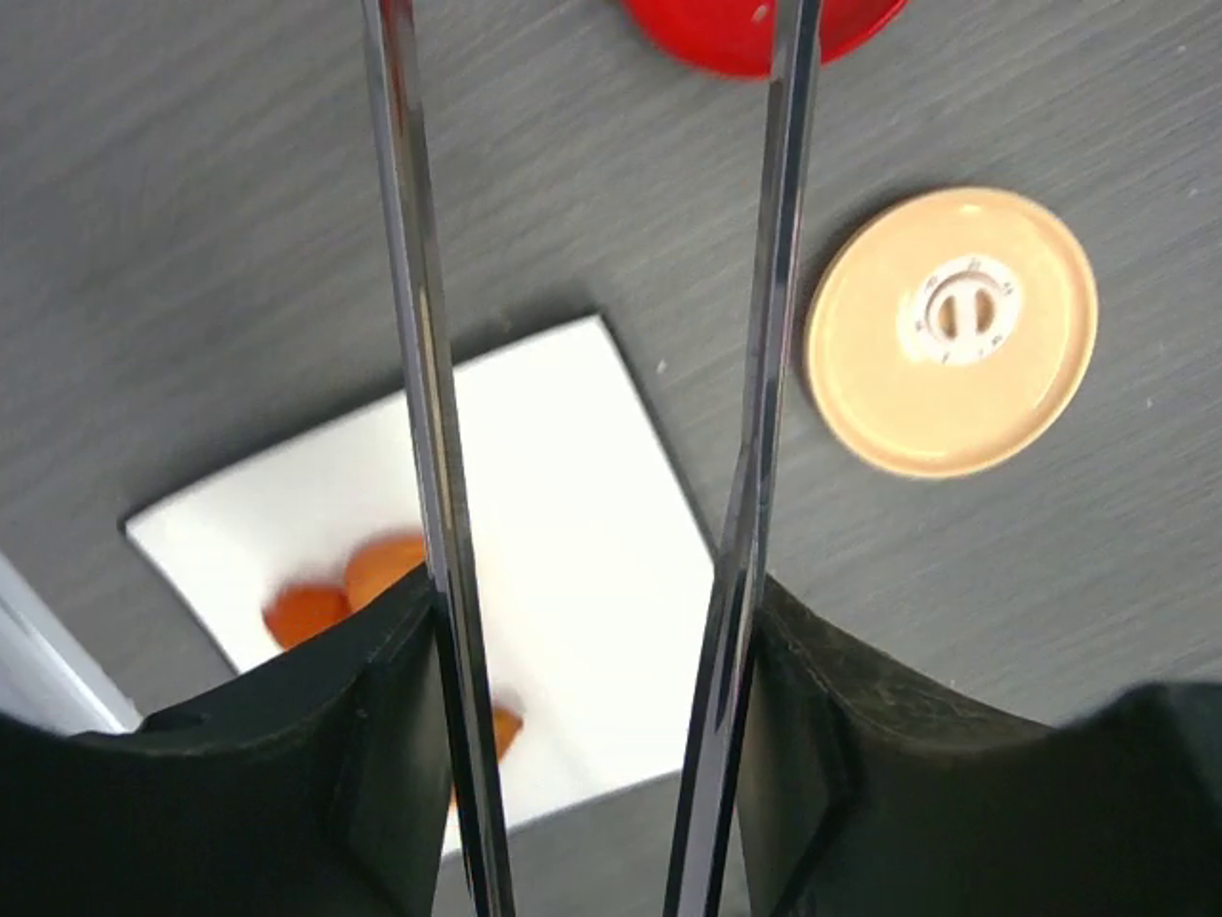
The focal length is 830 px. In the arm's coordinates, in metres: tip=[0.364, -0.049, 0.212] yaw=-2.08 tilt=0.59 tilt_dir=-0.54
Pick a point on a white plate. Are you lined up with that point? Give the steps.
White plate: pixel (590, 549)
Where the gripper would land: (588, 380)
Offset right in the picture ≈ 0.001 m
Offset up in the picture ≈ -0.075 m
Picture right, in the arm's axes = (cos(yaw), sin(yaw)) = (cos(-2.08), sin(-2.08)) = (-0.487, -0.873)
Picture up, in the arm's axes = (-sin(yaw), cos(yaw)) = (0.873, -0.487)
Move = offset right * picture right + offset up * picture up = 0.001 * (-0.487, -0.873) + (-0.075) * (0.873, -0.487) = (-0.066, 0.036) m
Target = tip + move = (0.364, -0.049) + (-0.066, 0.036) = (0.298, -0.013) m
Length of the move = sqrt((-0.066)^2 + 0.036^2) = 0.075 m
Lined up (within 0.02 m)? 0.075 >= 0.02, so no
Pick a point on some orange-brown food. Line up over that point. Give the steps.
Orange-brown food: pixel (310, 606)
Where the gripper would land: (588, 380)
Offset right in the picture ≈ -0.118 m
Offset up in the picture ≈ -0.097 m
Picture right, in the arm's axes = (cos(yaw), sin(yaw)) = (cos(-2.08), sin(-2.08)) = (-0.487, -0.873)
Picture up, in the arm's axes = (-sin(yaw), cos(yaw)) = (0.873, -0.487)
Move = offset right * picture right + offset up * picture up = -0.118 * (-0.487, -0.873) + (-0.097) * (0.873, -0.487) = (-0.027, 0.150) m
Target = tip + move = (0.364, -0.049) + (-0.027, 0.150) = (0.337, 0.101) m
Length of the move = sqrt((-0.027)^2 + 0.150^2) = 0.152 m
Lined up already (within 0.02 m)? 0.152 >= 0.02, so no
